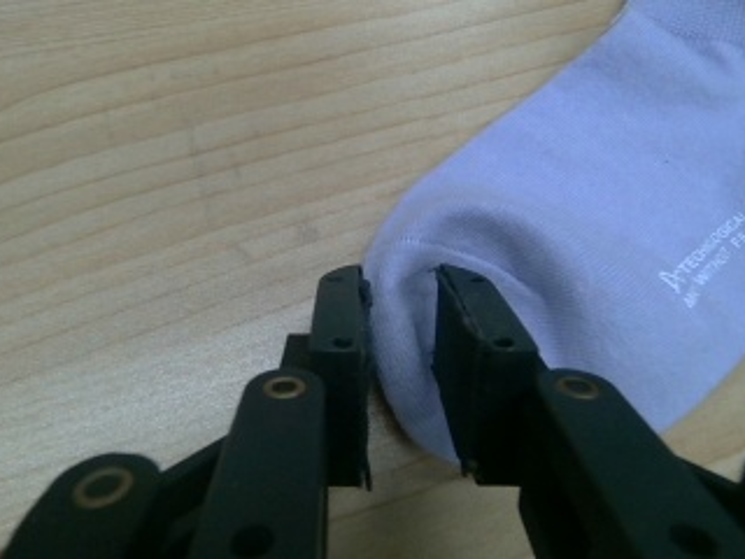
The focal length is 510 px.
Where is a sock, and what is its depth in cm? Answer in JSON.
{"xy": [636, 203], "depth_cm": 13.1}
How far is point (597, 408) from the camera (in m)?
0.064
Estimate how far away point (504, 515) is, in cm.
10.4
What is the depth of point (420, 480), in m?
0.105
